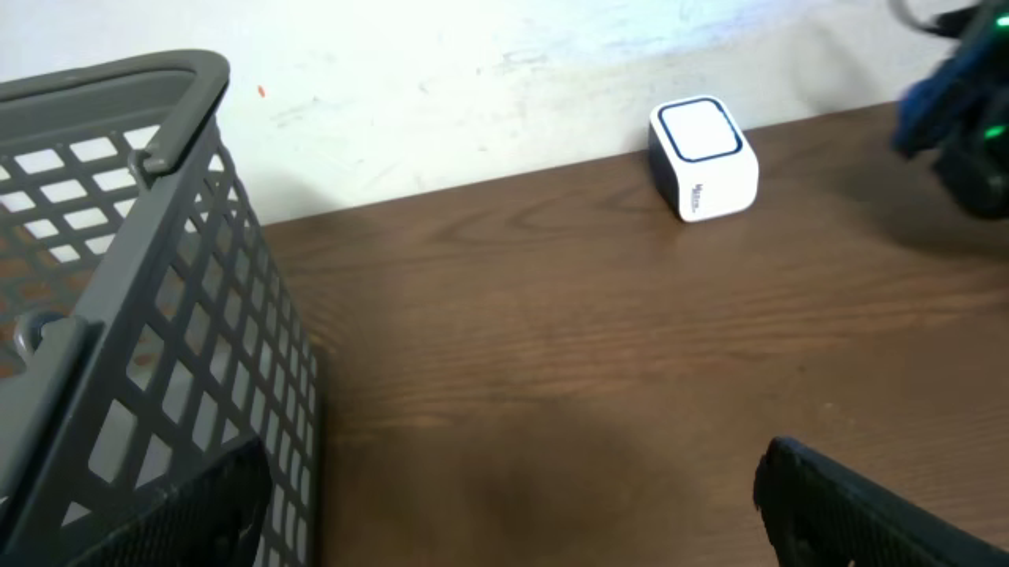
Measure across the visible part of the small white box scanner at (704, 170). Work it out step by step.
Actual span ≈ 13.5 cm
Endpoints: (687, 99), (716, 215)
Span in pixels = sqrt((716 - 687)^2 + (215 - 99)^2) = 120 px
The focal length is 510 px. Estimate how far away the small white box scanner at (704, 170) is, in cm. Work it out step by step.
Distance from the camera = focal length * actual span / span in pixels = 510 * 13.5 / 120 = 57.4 cm
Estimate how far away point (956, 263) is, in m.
0.47
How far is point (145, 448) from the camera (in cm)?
18.3
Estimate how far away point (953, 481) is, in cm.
33.8
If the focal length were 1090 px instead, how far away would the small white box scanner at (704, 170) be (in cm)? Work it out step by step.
Distance from the camera = focal length * actual span / span in pixels = 1090 * 13.5 / 120 = 122.6 cm
